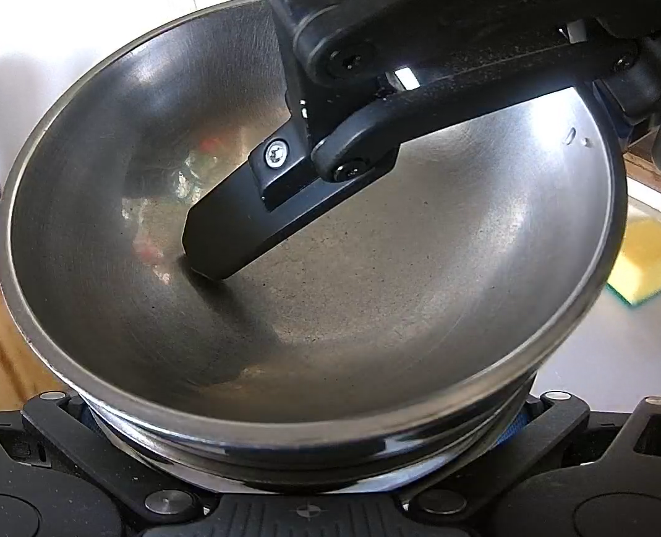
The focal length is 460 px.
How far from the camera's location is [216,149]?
0.140 m

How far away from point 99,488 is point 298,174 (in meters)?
0.073

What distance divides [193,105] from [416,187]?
7.4cm

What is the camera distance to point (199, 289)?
127 millimetres

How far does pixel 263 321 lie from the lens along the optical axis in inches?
4.98

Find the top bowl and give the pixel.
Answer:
(350,283)

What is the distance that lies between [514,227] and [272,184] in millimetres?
63

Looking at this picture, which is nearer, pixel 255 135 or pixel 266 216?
pixel 266 216

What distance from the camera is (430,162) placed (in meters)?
0.136

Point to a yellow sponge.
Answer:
(650, 267)

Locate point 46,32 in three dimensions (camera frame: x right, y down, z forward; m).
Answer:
(-0.581, -0.486, 0.726)

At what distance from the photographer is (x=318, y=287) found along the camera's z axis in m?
0.132

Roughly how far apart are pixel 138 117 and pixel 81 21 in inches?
35.16

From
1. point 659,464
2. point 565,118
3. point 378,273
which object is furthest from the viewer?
point 378,273

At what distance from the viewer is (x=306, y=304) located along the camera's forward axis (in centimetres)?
12.9

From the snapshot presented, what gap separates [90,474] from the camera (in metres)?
0.061

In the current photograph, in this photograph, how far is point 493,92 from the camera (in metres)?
0.077

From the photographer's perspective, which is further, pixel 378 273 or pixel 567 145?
pixel 378 273

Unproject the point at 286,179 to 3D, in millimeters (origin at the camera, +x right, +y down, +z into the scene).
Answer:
(-9, -19, 98)
